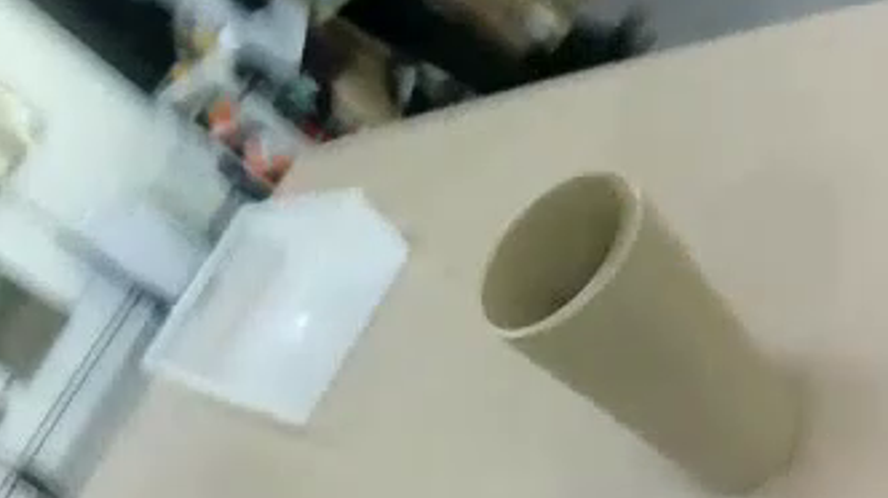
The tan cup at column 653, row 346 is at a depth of 38.6 centimetres.
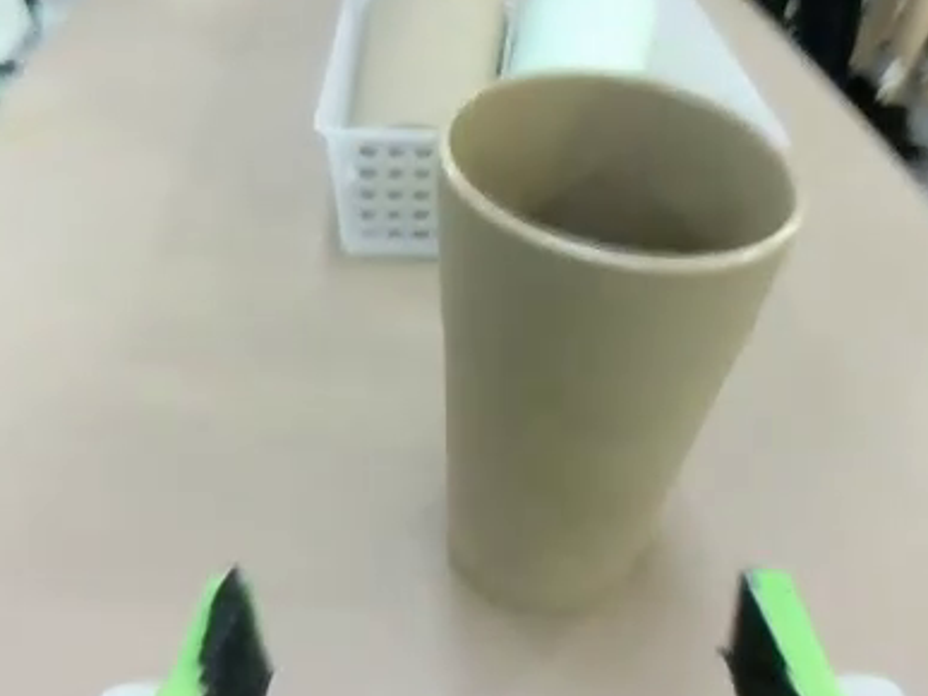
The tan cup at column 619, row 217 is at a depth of 24.6 centimetres.
